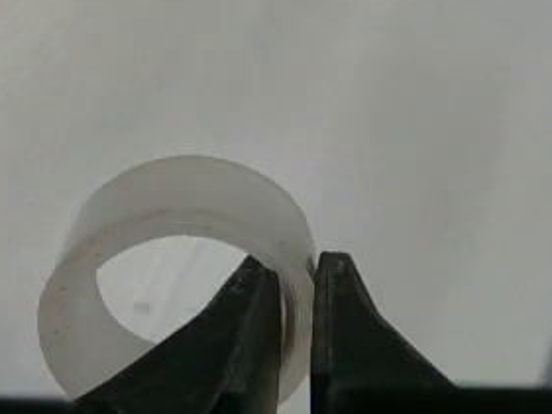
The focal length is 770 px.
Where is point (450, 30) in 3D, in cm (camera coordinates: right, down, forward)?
(9.8, -9.9, 42.2)

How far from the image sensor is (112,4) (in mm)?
327

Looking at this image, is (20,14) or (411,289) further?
(411,289)

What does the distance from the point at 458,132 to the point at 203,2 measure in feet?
0.52

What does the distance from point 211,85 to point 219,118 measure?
15 mm

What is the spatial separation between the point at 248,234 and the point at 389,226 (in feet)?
0.85

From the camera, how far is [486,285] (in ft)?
1.34

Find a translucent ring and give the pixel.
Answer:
[187,197]

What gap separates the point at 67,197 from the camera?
307 mm

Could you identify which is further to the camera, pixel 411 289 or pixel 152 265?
pixel 411 289

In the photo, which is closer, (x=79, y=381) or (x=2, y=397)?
(x=79, y=381)

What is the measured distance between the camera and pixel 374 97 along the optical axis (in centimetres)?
38.9

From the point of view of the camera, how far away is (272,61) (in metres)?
0.36

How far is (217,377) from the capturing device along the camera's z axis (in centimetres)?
8.7

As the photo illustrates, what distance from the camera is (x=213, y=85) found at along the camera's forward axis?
345 millimetres

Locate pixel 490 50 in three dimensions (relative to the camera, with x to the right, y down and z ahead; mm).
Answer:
(124, -91, 436)

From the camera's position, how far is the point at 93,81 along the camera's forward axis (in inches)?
12.54

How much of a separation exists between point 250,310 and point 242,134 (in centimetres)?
24.4
